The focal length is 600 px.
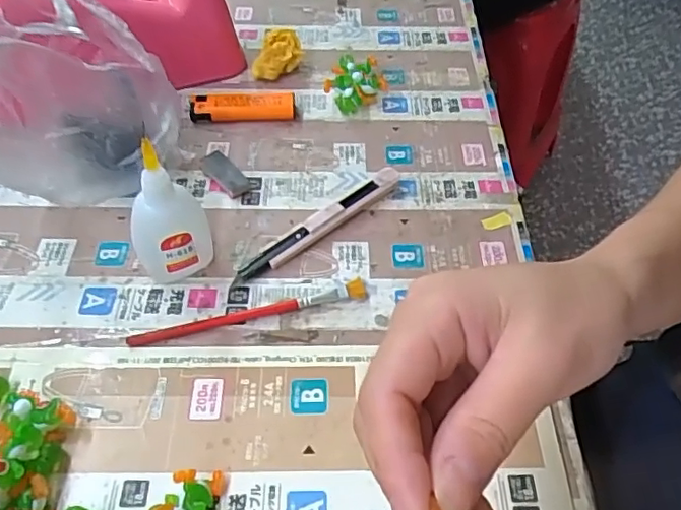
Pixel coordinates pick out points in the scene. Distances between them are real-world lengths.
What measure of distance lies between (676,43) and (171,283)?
1.98 m

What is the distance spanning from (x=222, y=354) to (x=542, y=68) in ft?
3.31

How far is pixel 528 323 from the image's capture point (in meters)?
0.18

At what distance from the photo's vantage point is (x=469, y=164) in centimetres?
44.3

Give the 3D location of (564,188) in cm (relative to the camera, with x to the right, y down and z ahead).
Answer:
(54.2, -16.1, 145.7)

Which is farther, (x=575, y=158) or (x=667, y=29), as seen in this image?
(x=667, y=29)

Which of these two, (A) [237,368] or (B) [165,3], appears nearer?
(A) [237,368]

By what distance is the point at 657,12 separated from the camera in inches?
76.25

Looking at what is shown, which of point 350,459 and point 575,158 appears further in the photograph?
point 575,158

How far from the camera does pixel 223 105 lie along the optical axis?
0.46m

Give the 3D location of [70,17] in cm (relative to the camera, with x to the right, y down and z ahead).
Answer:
(-14.7, -12.9, 32.8)

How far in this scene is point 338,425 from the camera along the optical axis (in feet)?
1.04

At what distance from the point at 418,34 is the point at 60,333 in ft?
1.28

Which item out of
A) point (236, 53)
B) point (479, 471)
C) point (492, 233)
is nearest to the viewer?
point (479, 471)

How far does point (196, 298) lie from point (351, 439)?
0.13 m

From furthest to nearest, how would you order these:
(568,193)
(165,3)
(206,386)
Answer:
(568,193) → (165,3) → (206,386)

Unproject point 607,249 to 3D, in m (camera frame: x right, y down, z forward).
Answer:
(0.098, -0.002, 0.221)

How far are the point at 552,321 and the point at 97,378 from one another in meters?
0.25

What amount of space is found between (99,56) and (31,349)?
20.6 centimetres

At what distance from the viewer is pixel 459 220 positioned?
1.340 feet

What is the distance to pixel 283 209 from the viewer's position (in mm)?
413

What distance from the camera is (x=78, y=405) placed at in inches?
12.67

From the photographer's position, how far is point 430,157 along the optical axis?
17.60 inches
